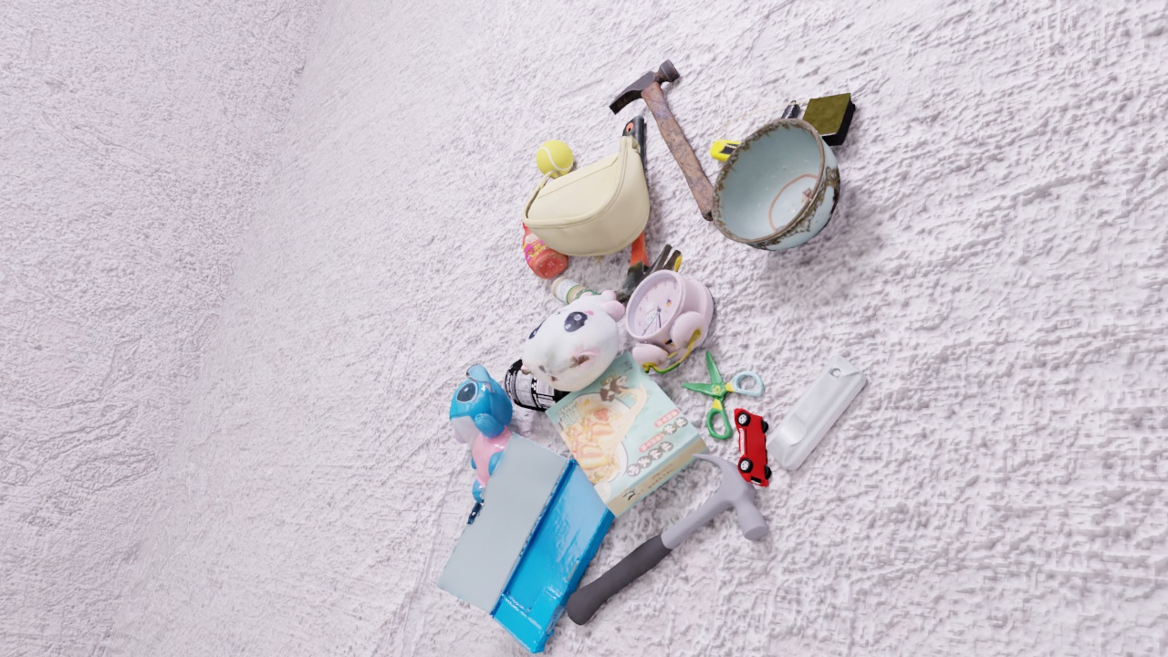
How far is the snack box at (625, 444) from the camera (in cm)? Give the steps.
Opposite edges: (589, 384), (663, 483)
Actual size across the view ≈ 15.9 cm
Apparent size = sqrt((663 - 589)^2 + (483 - 384)^2) = 124 px
Focal length ≈ 840 px
Depth = focal length * actual size / apparent size = 840 * 15.9 / 124 = 107.7 cm
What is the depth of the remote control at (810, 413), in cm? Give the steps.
Opposite edges: (853, 365), (776, 461)
Actual size across the view ≈ 13.4 cm
Apparent size = sqrt((853 - 776)^2 + (461 - 365)^2) = 123 px
Depth = focal length * actual size / apparent size = 840 * 13.4 / 123 = 91.5 cm
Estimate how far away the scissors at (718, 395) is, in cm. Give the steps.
Opposite edges: (755, 373), (710, 436)
Actual size across the view ≈ 9.5 cm
Apparent size = sqrt((755 - 710)^2 + (436 - 373)^2) = 77 px
Depth = focal length * actual size / apparent size = 840 * 9.5 / 77 = 103.6 cm
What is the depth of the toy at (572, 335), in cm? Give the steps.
Opposite edges: (532, 375), (614, 293)
Actual size across the view ≈ 15.7 cm
Apparent size = sqrt((614 - 532)^2 + (375 - 293)^2) = 116 px
Depth = focal length * actual size / apparent size = 840 * 15.7 / 116 = 113.7 cm
